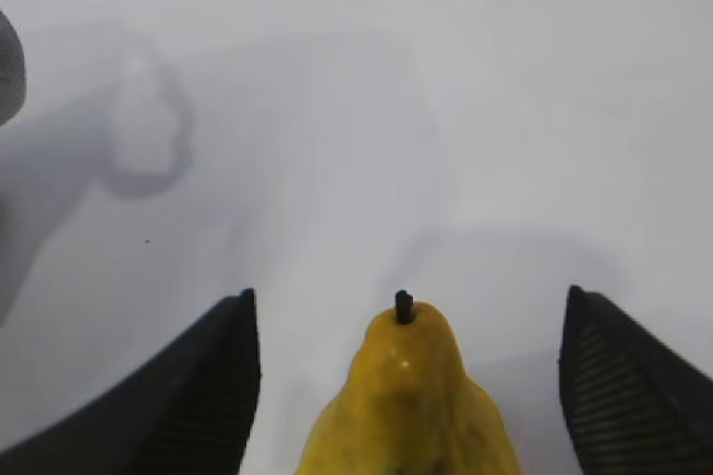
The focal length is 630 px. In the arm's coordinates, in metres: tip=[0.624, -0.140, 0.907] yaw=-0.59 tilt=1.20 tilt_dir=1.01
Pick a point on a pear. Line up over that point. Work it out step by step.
Pear: pixel (411, 444)
Going straight down, the gripper lands at: (418, 416)
Error right in the picture ≈ -0.001 m
Error up in the picture ≈ -0.003 m
Picture right, in the arm's axes = (cos(yaw), sin(yaw)) = (cos(-0.59), sin(-0.59)) = (0.831, -0.556)
Picture up, in the arm's axes = (-sin(yaw), cos(yaw)) = (0.556, 0.831)
Move = error right * picture right + error up * picture up = -0.001 * (0.831, -0.556) + (-0.003) * (0.556, 0.831) = (-0.002, -0.002) m
Goal = tip + move = (0.624, -0.140) + (-0.002, -0.002) = (0.622, -0.142) m
Distance to move = sqrt((-0.002)^2 + (-0.002)^2) = 0.003 m
Lined up already (within 0.02 m)? 0.003 < 0.02, so yes
